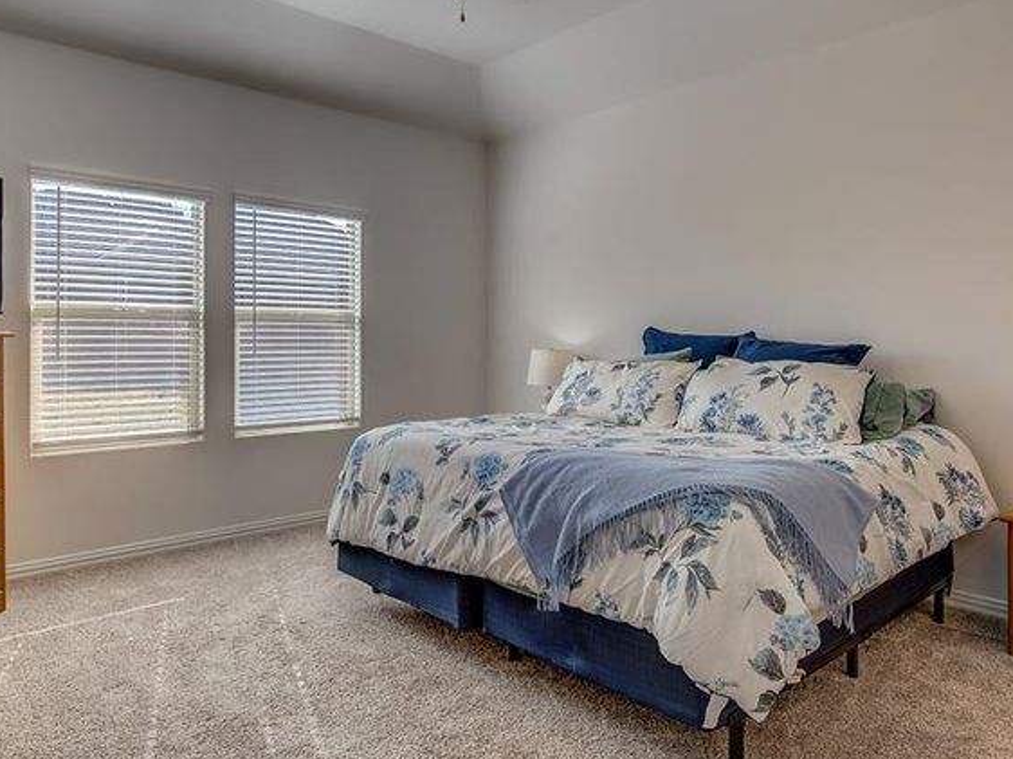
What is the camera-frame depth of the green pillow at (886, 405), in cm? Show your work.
Edges: (873, 377), (873, 440)
True size parallel to the image plane ≈ 27.0 cm
Size in the image = 440 - 377 = 63 px
Focal length ≈ 750 px
Distance from the camera = focal length * true size / size in the image = 750 * 27.0 / 63 = 321.4 cm
